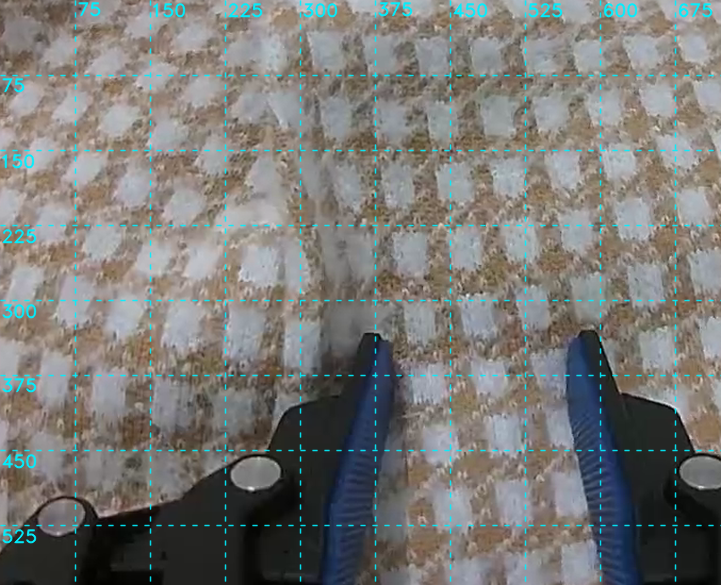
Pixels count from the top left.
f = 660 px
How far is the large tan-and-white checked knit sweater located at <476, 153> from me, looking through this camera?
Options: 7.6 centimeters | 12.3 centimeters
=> 12.3 centimeters
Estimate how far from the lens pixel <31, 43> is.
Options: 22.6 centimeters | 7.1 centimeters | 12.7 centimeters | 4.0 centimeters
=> 12.7 centimeters
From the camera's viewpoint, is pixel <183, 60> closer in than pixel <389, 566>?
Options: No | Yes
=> No
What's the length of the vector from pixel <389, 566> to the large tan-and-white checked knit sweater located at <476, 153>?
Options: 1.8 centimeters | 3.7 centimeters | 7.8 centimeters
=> 7.8 centimeters
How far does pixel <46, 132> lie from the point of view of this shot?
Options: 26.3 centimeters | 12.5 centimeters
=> 12.5 centimeters
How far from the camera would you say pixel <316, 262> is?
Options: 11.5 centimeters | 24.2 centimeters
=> 11.5 centimeters
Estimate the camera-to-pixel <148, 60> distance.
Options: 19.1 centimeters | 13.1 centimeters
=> 13.1 centimeters
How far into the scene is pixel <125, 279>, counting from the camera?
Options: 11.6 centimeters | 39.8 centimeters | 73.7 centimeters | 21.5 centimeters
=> 11.6 centimeters
